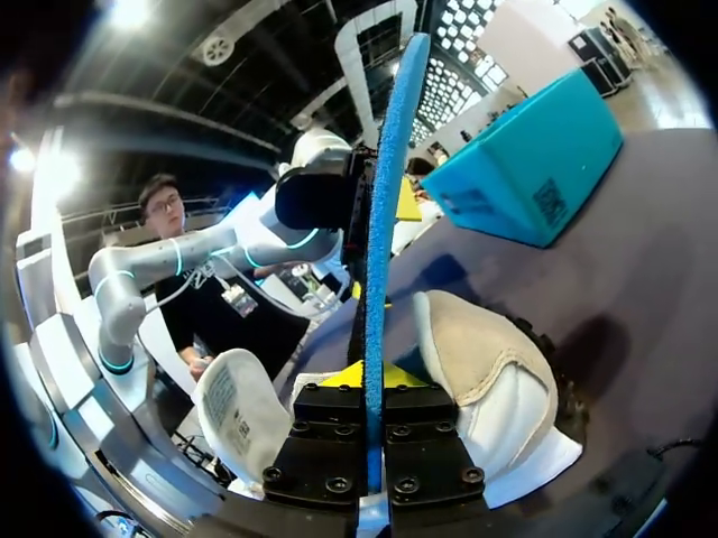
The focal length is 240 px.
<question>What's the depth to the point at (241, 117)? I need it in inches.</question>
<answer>about 158.5 in</answer>
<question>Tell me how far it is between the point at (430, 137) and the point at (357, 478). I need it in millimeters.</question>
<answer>about 8083 mm</answer>
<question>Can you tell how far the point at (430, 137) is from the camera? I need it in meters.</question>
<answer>about 6.516 m</answer>
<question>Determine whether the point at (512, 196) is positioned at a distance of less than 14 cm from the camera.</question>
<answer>nope</answer>
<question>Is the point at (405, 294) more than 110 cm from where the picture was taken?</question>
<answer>nope</answer>
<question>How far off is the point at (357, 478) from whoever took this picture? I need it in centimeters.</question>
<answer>about 4.7 cm</answer>
